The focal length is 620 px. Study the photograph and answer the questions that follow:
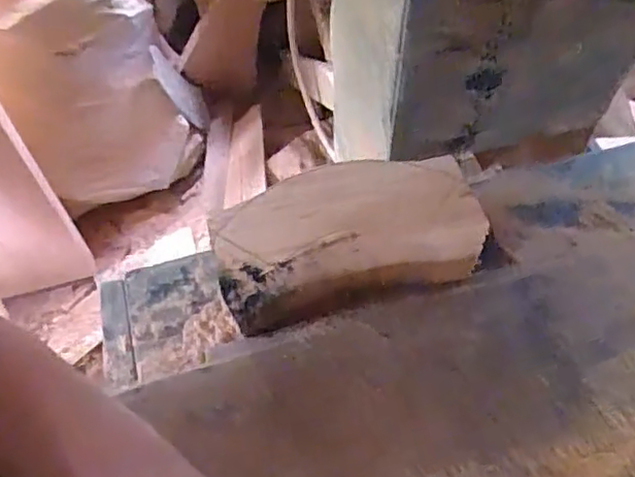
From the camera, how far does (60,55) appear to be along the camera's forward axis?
121.9cm

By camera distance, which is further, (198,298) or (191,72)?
(191,72)

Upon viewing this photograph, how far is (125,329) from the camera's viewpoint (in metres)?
0.506

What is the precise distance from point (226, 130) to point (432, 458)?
3.870ft

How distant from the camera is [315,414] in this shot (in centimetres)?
45.0

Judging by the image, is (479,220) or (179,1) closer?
(479,220)

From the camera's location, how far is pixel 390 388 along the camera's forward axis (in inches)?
18.04

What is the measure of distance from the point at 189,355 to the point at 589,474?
0.304 meters

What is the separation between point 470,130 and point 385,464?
29.4 centimetres

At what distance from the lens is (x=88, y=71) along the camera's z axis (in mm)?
1276

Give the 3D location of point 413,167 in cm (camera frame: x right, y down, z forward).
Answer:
(6.8, -5.0, 43.9)

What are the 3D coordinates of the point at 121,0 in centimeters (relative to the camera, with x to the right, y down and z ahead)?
(-38.1, -46.1, 122.8)

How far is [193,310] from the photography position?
1.670 feet

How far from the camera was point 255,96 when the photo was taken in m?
1.563

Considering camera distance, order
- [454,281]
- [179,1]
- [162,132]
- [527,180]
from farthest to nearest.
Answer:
[179,1] > [162,132] > [527,180] > [454,281]

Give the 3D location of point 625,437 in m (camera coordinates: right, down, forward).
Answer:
(0.217, 0.140, 0.429)

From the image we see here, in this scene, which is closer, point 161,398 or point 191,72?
point 161,398

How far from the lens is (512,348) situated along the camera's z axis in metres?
0.462

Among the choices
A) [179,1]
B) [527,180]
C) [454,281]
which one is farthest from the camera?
[179,1]

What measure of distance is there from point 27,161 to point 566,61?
1.029 meters

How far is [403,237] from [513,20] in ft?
0.569

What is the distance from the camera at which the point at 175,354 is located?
1.615 ft

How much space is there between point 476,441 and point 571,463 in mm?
66
